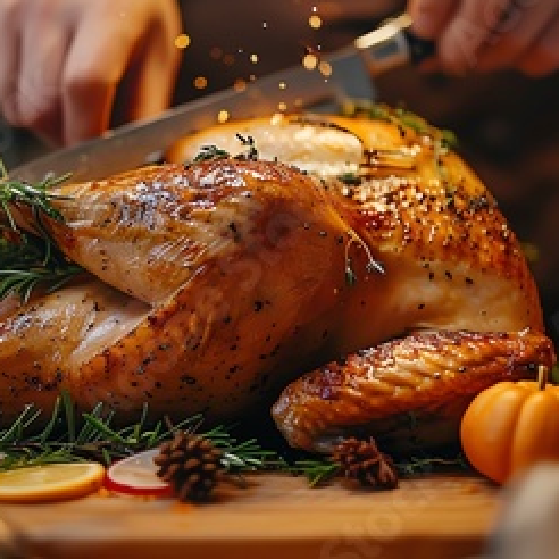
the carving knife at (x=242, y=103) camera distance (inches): 41
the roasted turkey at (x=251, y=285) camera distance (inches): 36
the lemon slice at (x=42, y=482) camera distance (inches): 34
